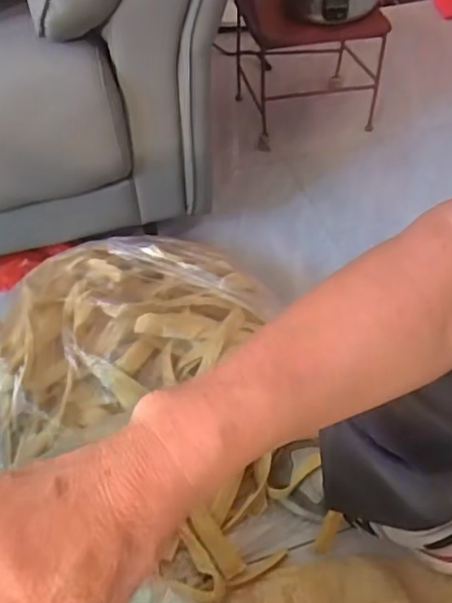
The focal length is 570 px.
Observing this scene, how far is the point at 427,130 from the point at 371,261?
1219mm

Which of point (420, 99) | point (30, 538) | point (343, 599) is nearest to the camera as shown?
point (30, 538)

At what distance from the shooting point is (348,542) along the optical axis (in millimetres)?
753

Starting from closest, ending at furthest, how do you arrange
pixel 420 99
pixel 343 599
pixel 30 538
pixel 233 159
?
pixel 30 538, pixel 343 599, pixel 233 159, pixel 420 99

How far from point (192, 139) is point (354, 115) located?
0.631 m

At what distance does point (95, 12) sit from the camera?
0.735 metres

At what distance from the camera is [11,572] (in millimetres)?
222

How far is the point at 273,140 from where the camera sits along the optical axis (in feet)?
4.364

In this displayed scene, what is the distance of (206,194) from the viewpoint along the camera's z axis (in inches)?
41.15

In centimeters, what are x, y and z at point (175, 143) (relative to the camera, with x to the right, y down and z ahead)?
(-8.2, -25.7, 90.9)

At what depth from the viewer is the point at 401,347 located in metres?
0.309

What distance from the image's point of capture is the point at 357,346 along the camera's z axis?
30.3 centimetres

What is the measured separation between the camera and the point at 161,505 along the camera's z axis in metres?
0.252

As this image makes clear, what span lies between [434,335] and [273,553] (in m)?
0.541

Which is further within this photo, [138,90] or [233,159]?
[233,159]

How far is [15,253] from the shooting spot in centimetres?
101.1

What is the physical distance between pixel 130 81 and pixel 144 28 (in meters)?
0.078

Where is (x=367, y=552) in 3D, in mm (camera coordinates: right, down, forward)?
(183, 322, 744)

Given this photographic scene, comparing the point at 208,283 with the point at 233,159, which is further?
the point at 233,159

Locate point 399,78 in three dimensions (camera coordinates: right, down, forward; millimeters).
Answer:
(515, -661, 1629)

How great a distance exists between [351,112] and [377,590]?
107.8cm

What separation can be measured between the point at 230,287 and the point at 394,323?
0.589 metres

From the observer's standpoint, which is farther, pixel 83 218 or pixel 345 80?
pixel 345 80
